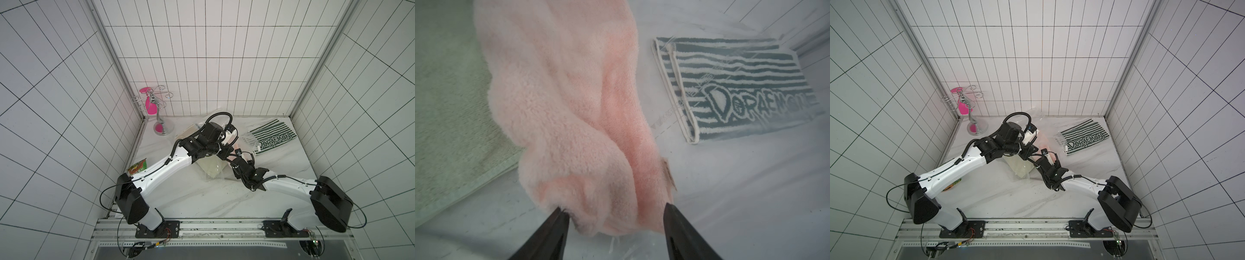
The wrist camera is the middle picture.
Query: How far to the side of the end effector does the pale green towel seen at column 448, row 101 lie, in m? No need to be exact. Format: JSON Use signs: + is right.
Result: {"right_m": -0.16}
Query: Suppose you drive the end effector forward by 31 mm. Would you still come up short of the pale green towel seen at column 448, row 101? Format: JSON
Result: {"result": true}
